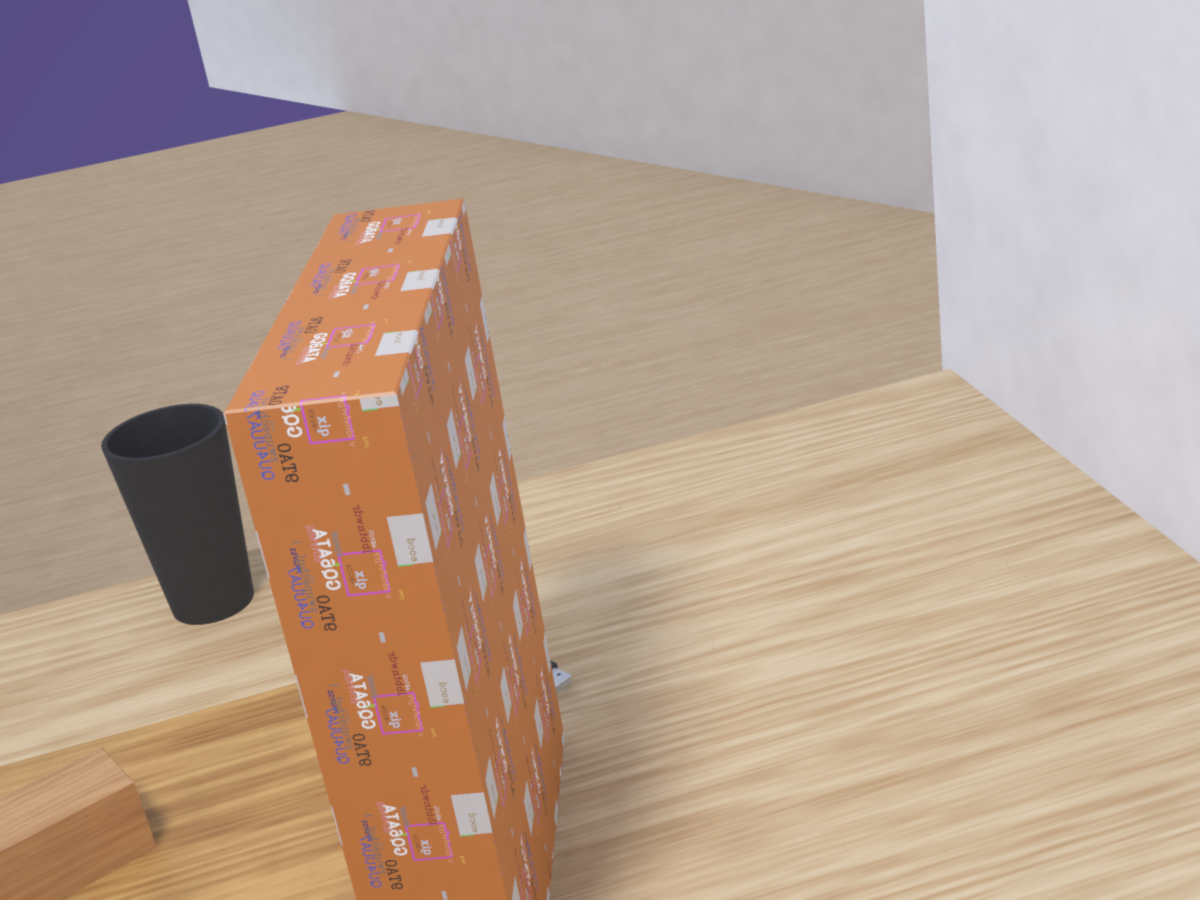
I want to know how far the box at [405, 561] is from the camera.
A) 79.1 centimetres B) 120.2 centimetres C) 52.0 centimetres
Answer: C) 52.0 centimetres
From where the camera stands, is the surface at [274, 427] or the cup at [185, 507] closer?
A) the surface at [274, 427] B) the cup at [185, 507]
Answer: A) the surface at [274, 427]
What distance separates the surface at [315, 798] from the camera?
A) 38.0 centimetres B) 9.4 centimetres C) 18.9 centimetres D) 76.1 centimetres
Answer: D) 76.1 centimetres
